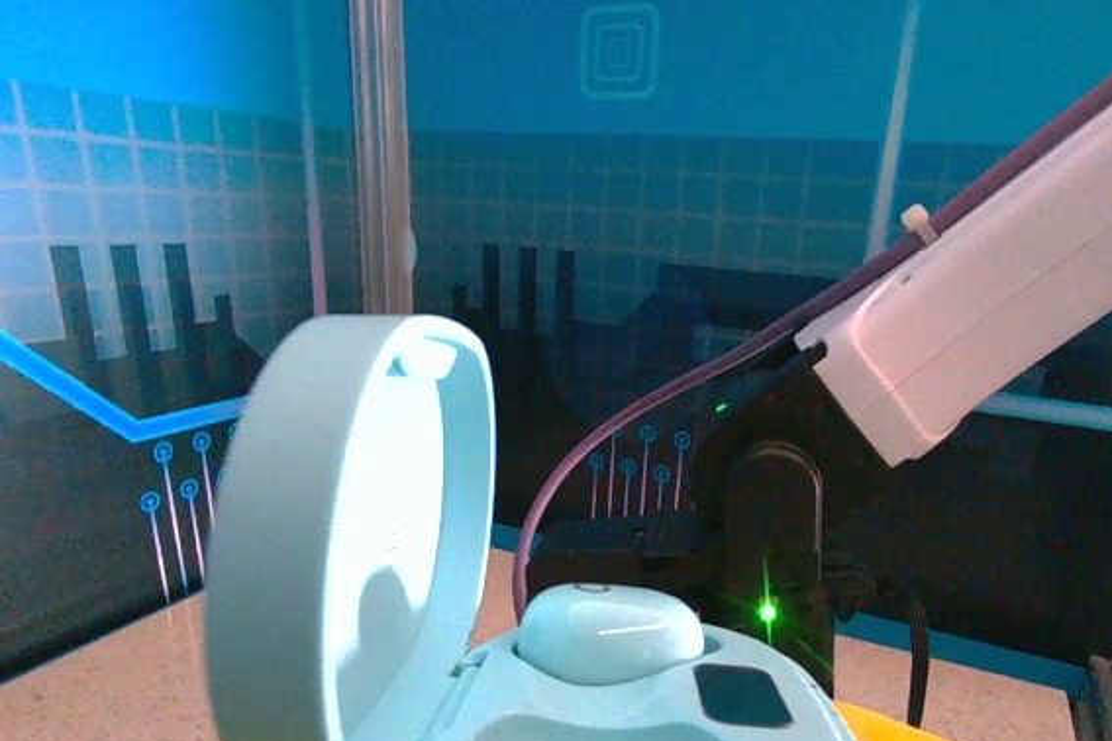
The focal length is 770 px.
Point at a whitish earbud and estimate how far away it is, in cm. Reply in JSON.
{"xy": [591, 636], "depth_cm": 8.0}
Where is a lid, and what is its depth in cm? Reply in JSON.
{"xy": [334, 726], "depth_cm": 5.2}
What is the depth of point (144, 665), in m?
0.566
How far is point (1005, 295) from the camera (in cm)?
25.2
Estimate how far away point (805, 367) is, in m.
0.255
